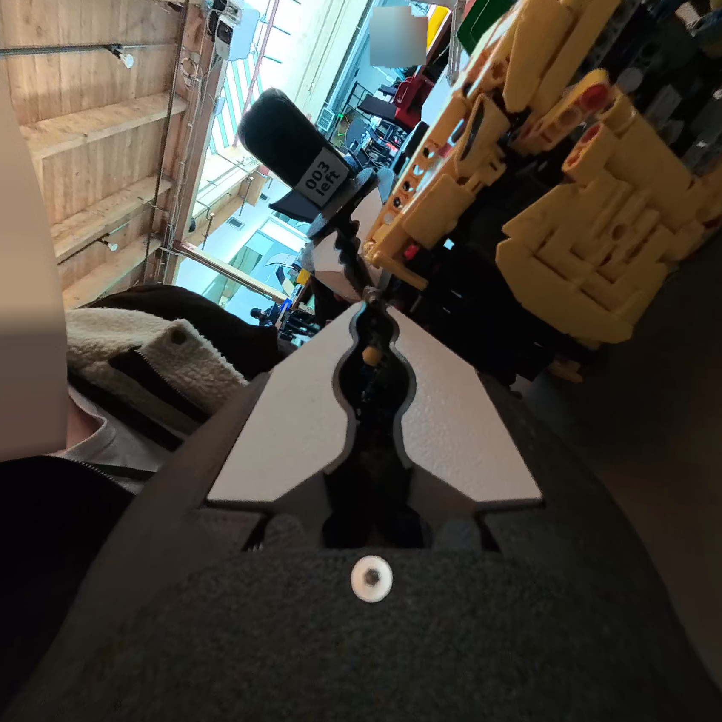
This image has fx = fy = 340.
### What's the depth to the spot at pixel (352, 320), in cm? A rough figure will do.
The camera is separated from the spot at pixel (352, 320) by 12 centimetres.

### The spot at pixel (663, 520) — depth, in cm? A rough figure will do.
From the lens, the spot at pixel (663, 520) is about 11 centimetres away.

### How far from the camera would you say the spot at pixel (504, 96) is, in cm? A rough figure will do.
From the viewpoint of this photo, the spot at pixel (504, 96) is 10 centimetres away.

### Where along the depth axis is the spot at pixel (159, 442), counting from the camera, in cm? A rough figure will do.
Measured from the camera, the spot at pixel (159, 442) is 34 centimetres away.

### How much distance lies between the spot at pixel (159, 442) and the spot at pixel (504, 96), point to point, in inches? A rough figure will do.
Straight-line distance, the spot at pixel (159, 442) to the spot at pixel (504, 96): 14 inches.

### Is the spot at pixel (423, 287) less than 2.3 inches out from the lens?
no

